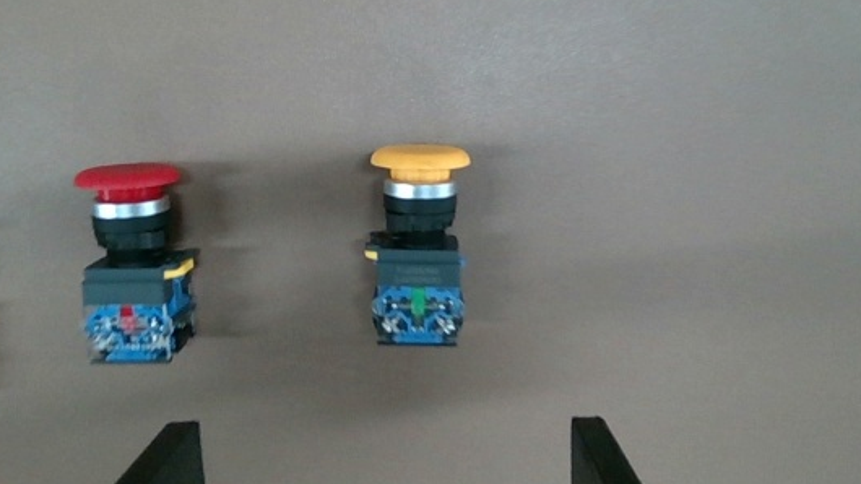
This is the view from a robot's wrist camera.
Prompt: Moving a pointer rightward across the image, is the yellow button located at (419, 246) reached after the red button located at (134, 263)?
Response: yes

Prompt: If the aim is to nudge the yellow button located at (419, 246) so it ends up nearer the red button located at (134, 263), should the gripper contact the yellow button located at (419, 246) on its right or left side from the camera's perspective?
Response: right

